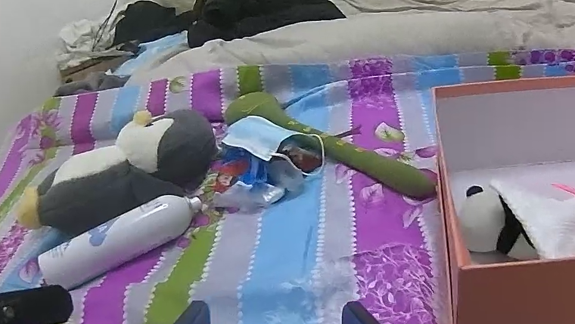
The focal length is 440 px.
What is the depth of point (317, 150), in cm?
63.9
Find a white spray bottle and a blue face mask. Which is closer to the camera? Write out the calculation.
White spray bottle: pixel (119, 243), depth: about 53.6 cm
Blue face mask: pixel (257, 138), depth: about 60.0 cm
Compare the depths: 53.6 < 60.0
Closer: white spray bottle
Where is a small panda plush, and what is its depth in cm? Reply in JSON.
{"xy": [488, 218], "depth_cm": 37.7}
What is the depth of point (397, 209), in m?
0.51
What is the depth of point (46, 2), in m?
1.71
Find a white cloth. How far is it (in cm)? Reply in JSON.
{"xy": [553, 218], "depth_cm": 31.2}
